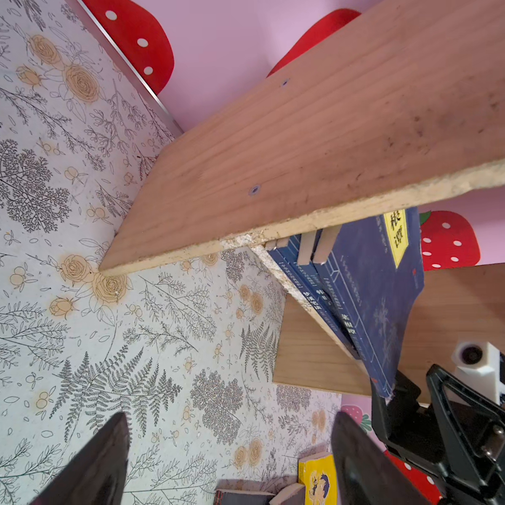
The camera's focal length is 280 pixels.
1. With x increasing rightward, is the step dx from the image centre to the yellow label at (396, 227) positive?
yes
2. Counting pixel columns from the left edge, does the shelved navy book at (371, 272) come before the middle column?
no
3. Should a planner that only sees the left half of the picture be able to grasp the yellow label at (396, 227)?
no
